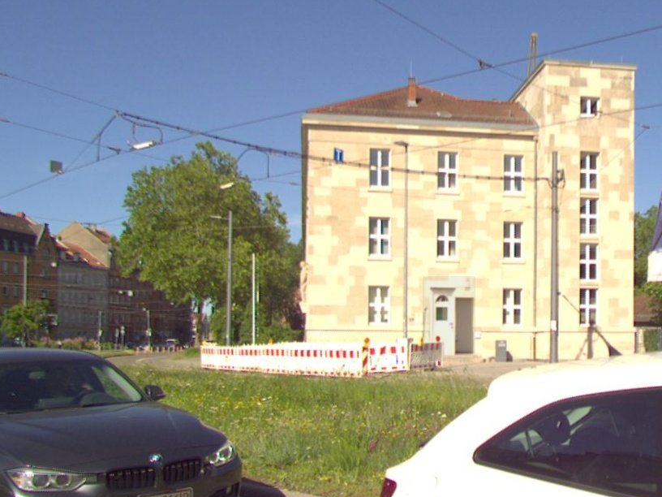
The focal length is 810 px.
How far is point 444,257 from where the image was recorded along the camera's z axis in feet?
140

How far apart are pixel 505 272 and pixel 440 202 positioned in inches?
197

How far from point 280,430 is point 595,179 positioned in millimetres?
36009

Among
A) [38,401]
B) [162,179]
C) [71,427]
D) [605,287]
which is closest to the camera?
[71,427]

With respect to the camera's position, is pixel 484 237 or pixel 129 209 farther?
pixel 129 209

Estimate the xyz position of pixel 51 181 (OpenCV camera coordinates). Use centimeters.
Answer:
(-720, -163, 2265)

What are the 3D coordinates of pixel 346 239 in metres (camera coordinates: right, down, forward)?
(0.86, -0.42, 42.39)

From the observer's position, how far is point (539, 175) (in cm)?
4241

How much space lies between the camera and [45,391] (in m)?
7.84

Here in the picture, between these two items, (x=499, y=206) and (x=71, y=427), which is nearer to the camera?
(x=71, y=427)

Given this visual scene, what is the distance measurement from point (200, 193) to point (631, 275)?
117ft

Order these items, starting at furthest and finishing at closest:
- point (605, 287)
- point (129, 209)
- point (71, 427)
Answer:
point (129, 209), point (605, 287), point (71, 427)

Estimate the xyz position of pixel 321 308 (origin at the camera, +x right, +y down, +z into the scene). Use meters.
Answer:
(-0.43, 2.99, 41.92)

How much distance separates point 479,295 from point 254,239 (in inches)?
1186

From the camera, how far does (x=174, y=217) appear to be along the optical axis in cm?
7694

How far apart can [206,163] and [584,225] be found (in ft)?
127

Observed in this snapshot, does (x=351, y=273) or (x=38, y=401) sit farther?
(x=351, y=273)

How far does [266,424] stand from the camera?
1053 centimetres

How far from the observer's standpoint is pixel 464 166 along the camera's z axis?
4306 cm

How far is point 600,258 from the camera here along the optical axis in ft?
135

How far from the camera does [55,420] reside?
236 inches

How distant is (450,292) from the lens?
140 feet

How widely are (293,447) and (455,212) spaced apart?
113 feet
